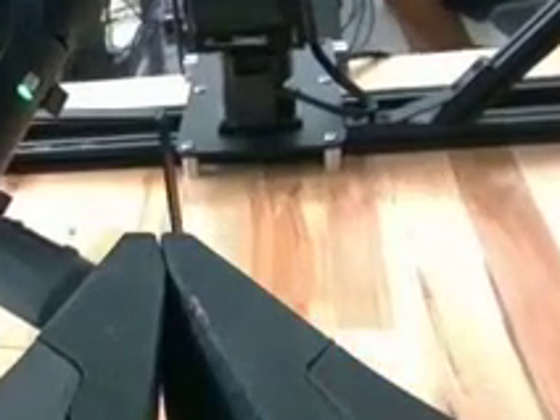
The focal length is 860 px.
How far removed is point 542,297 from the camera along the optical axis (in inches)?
20.88

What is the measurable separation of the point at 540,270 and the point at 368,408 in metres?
0.503

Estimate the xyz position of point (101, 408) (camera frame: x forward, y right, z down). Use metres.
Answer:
(0.063, -0.013, 0.015)

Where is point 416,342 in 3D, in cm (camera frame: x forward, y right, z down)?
(50.1, 6.9, 7.0)

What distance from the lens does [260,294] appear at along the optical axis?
89 mm

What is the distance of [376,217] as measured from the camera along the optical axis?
0.611 meters

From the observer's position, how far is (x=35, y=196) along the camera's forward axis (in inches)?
26.18

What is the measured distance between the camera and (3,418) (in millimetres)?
60

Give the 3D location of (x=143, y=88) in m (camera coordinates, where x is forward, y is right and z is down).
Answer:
(0.797, -0.129, -0.114)

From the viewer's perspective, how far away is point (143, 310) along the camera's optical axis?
0.082 meters

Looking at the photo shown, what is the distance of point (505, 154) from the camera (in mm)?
672

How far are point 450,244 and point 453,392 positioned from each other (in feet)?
0.433

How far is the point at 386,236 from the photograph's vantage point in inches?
23.28

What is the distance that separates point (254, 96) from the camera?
66.5 centimetres
